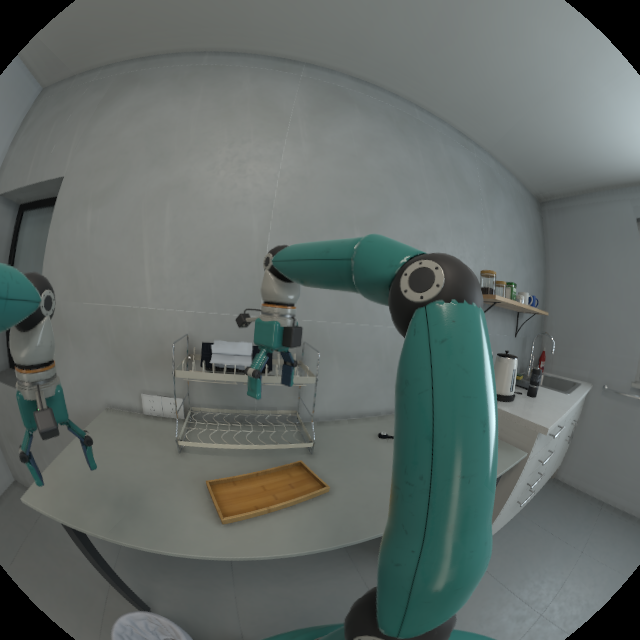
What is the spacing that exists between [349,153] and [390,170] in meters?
0.210

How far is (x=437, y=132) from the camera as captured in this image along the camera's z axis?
3.344ft

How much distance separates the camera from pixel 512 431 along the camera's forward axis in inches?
28.39

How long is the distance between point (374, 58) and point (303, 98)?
466 mm

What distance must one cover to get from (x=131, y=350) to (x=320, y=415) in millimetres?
777

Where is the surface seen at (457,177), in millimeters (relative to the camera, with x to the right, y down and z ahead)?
(795, -824, 1077)

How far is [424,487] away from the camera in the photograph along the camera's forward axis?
0.405 feet

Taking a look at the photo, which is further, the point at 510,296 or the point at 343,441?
the point at 510,296

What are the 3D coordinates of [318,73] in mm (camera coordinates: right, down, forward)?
(-8, -1255, 779)

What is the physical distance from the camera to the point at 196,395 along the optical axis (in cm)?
77.8

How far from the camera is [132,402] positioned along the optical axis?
696mm

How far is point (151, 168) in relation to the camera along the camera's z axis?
63.8 centimetres

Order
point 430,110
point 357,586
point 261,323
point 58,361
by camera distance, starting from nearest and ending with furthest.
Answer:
point 261,323 < point 58,361 < point 357,586 < point 430,110

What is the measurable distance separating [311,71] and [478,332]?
1.418 meters

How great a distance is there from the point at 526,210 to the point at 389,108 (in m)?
1.463

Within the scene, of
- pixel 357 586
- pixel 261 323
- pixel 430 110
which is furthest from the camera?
pixel 430 110

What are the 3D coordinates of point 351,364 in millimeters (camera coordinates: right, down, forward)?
(126, 178, 955)

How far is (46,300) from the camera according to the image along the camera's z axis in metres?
0.145

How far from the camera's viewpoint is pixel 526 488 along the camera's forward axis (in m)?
0.714

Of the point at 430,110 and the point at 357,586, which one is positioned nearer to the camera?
the point at 357,586

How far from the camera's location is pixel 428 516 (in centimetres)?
11.1

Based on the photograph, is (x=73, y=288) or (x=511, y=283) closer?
(x=73, y=288)

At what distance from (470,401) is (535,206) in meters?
2.569
